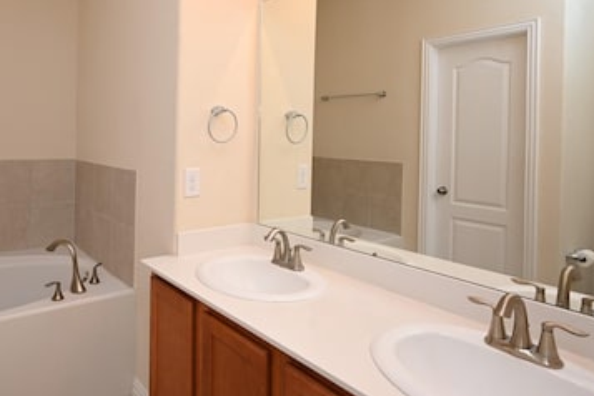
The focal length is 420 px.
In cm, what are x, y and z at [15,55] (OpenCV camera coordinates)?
(-184, -93, 233)

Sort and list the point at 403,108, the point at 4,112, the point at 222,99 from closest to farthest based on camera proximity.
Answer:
the point at 403,108 → the point at 222,99 → the point at 4,112

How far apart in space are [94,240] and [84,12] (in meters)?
1.53

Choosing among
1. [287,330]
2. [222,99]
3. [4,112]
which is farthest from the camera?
[4,112]

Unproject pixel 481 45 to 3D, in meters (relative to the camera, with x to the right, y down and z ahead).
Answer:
(0.54, -0.47, 1.35)

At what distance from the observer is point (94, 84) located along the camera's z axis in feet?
7.83

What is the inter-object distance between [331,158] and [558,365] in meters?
0.96

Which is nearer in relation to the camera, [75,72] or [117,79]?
[117,79]

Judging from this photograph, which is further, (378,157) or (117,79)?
(117,79)

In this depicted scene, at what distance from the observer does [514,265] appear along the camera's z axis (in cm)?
134

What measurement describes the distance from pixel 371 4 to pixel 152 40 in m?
1.00

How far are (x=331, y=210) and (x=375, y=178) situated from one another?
0.74 feet

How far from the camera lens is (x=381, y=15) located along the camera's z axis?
157 cm

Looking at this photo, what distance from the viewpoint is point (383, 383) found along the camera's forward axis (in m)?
1.00

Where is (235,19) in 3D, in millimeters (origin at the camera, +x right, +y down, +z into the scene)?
(-293, -850, 1853)

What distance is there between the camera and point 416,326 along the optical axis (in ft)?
4.09

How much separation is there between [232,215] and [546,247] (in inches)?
47.0

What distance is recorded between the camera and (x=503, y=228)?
1368 mm

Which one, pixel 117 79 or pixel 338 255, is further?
pixel 117 79

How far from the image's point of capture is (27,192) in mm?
2528

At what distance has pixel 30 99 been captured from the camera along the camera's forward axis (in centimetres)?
245

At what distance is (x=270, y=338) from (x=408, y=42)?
1.09 metres

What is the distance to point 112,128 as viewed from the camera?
2.22 meters
